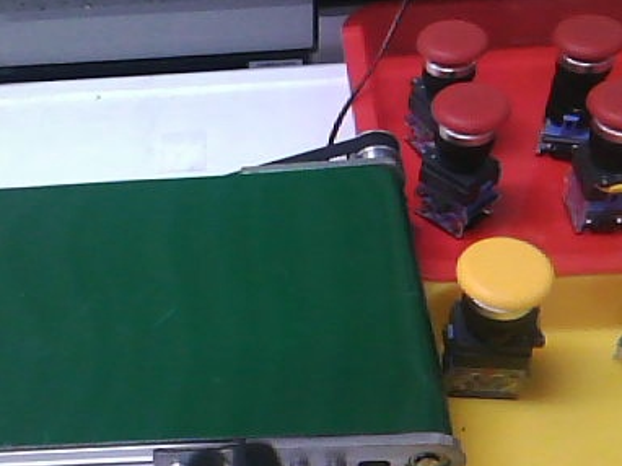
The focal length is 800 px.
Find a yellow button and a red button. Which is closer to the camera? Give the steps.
Yellow button: at (502, 269), depth ≈ 32.6 cm
Red button: at (455, 41), depth ≈ 43.3 cm
Depths: 32.6 < 43.3
Answer: yellow button
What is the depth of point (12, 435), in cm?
30.5
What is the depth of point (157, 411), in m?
0.31
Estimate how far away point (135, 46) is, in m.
0.57
